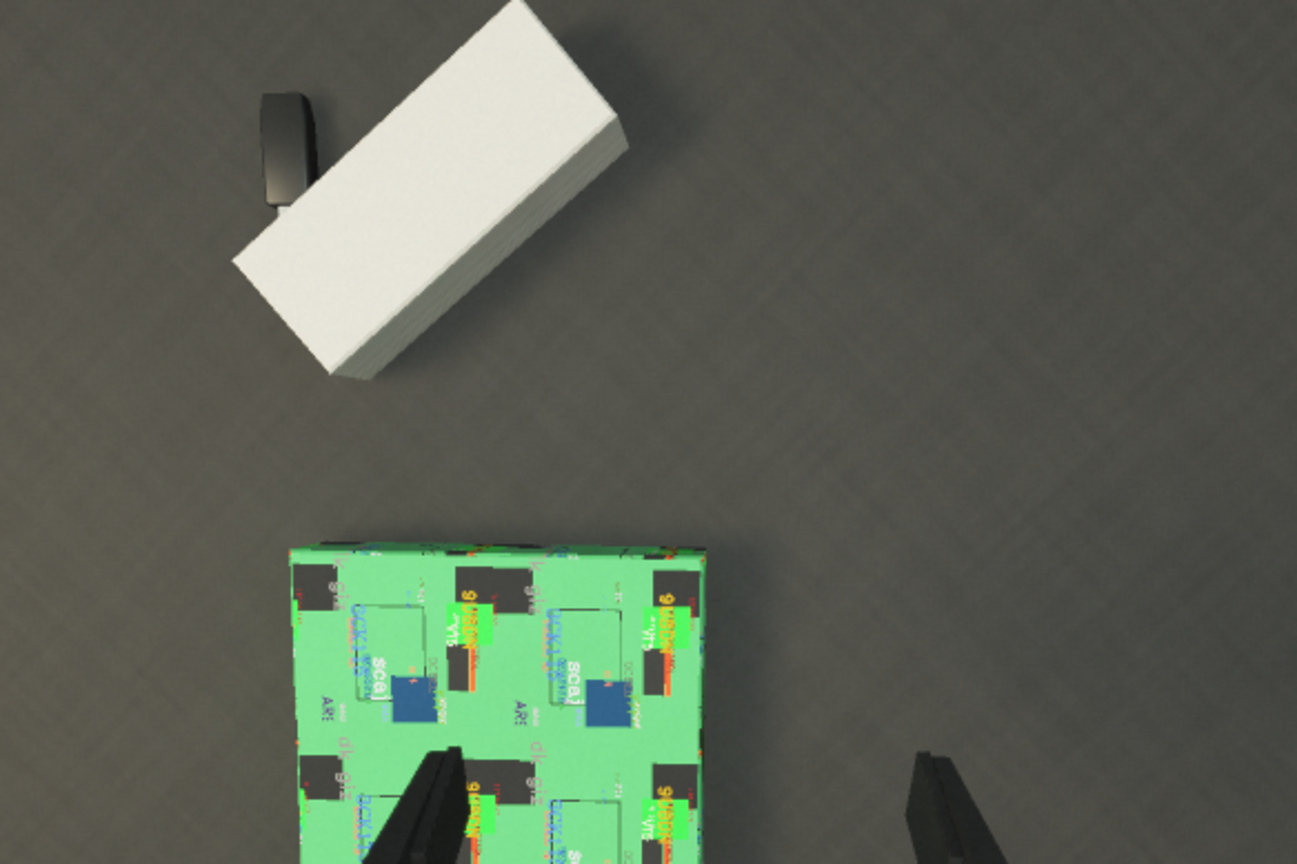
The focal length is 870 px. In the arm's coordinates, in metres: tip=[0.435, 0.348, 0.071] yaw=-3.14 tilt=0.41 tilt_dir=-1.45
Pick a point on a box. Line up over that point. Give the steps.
Box: at (538, 734)
Spot straight below the gripper: (712, 625)
Error right in the image ≈ -0.044 m
Error up in the image ≈ -0.026 m
Image right, in the arm's axes = (cos(yaw), sin(yaw)) = (cos(-3.14), sin(-3.14)) = (-1.000, -0.002)
Image up, in the arm's axes = (-sin(yaw), cos(yaw)) = (0.002, -1.000)
Move = error right × image right + error up × image up = -0.044 × (-1.000, -0.002) + (-0.026) × (0.002, -1.000) = (0.044, 0.026) m
New position = tip + move = (0.435, 0.348) + (0.044, 0.026) = (0.479, 0.374) m
Length of the move = √(0.044² + 0.026²) = 0.051 m
Lined up already (within 0.02 m)? 0.051 ≥ 0.02, so no
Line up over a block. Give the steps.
Block: at (436, 196)
Spot straight below the gripper: (712, 625)
Error right in the image ≈ -0.068 m
Error up in the image ≈ 0.108 m
Image right, in the arm's axes = (cos(yaw), sin(yaw)) = (cos(-3.14), sin(-3.14)) = (-1.000, -0.002)
Image up, in the arm's axes = (-sin(yaw), cos(yaw)) = (0.002, -1.000)
Move = error right × image right + error up × image up = -0.068 × (-1.000, -0.002) + 0.108 × (0.002, -1.000) = (0.068, -0.108) m
New position = tip + move = (0.435, 0.348) + (0.068, -0.108) = (0.503, 0.240) m
Length of the move = √(0.068² + (-0.108)²) = 0.128 m
Lined up already (within 0.02 m)? 0.128 ≥ 0.02, so no
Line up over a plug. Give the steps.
Plug: at (287, 147)
Spot straight below the gripper: (712, 625)
Error right in the image ≈ -0.113 m
Error up in the image ≈ 0.124 m
Image right, in the arm's axes = (cos(yaw), sin(yaw)) = (cos(-3.14), sin(-3.14)) = (-1.000, -0.002)
Image up, in the arm's axes = (-sin(yaw), cos(yaw)) = (0.002, -1.000)
Move = error right × image right + error up × image up = -0.113 × (-1.000, -0.002) + 0.124 × (0.002, -1.000) = (0.113, -0.124) m
New position = tip + move = (0.435, 0.348) + (0.113, -0.124) = (0.548, 0.224) m
Length of the move = √(0.113² + (-0.124)²) = 0.168 m
Lined up already (within 0.02 m)? 0.168 ≥ 0.02, so no
